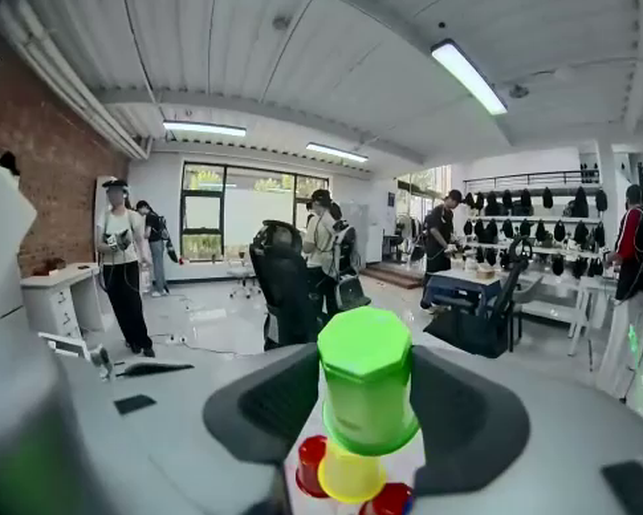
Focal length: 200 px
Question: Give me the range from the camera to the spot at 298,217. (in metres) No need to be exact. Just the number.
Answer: 5.0

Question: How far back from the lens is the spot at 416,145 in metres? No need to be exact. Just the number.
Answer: 3.2

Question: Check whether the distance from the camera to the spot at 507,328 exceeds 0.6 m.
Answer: yes

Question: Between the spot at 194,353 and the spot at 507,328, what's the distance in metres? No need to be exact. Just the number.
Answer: 2.5

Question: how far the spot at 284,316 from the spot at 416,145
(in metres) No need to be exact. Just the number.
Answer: 3.8

